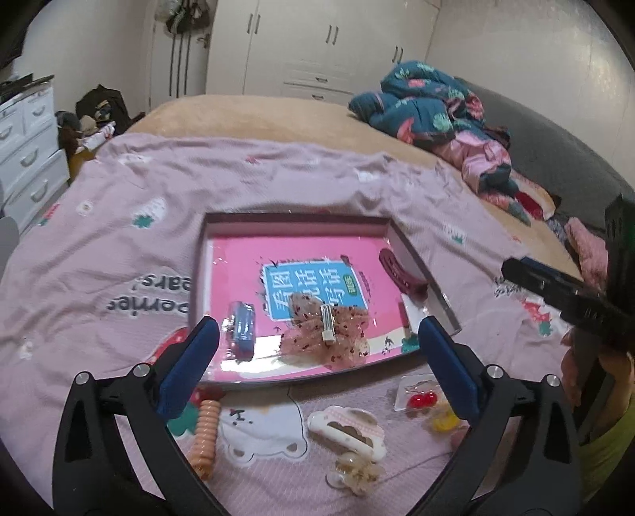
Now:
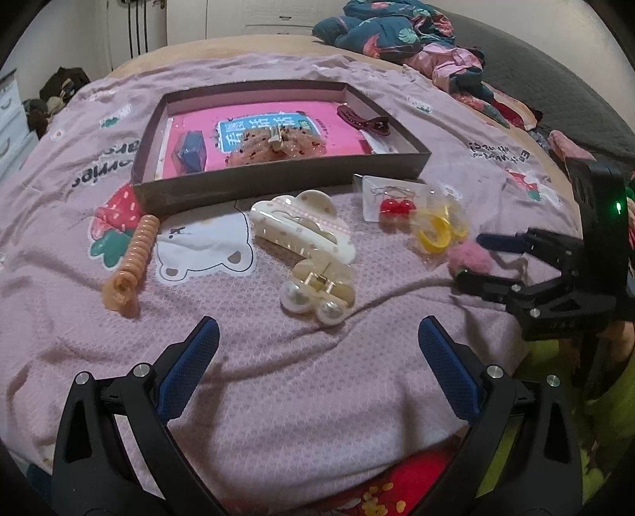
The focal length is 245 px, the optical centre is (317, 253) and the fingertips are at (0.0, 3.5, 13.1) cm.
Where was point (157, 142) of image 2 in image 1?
[201, 288]
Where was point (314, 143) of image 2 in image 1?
[360, 323]
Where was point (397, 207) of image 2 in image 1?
[423, 401]
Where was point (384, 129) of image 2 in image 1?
[423, 294]
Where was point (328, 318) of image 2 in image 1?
[359, 492]
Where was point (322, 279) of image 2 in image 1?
[359, 474]
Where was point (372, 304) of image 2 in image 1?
[390, 478]
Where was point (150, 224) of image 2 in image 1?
[213, 410]
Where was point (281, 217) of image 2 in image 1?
[334, 429]
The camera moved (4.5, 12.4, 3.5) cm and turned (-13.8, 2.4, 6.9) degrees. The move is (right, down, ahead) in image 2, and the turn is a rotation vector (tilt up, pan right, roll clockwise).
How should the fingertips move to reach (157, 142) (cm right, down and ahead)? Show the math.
In image 1: (201, 288)
Lens distortion: too large to triangulate
Depth: about 21.8 cm
Right of the camera: about -18.6 cm
Down from the camera: about -12.8 cm
Offset = (right, down, depth) - fingertips = (-18.6, -12.8, 21.8) - (0.0, 3.5, 13.1) = (-18.6, -16.3, 8.7) cm
Between the fingers? no
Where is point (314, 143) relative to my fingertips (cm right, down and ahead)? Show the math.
In image 1: (360, 323)
Lens distortion: too large to triangulate
Depth: about 22.3 cm
Right of the camera: about -0.3 cm
Down from the camera: about -10.8 cm
Offset = (right, down, depth) - fingertips = (-0.3, -10.8, 22.3) - (0.0, 3.5, 13.1) = (-0.3, -14.3, 9.2) cm
Between the fingers? no
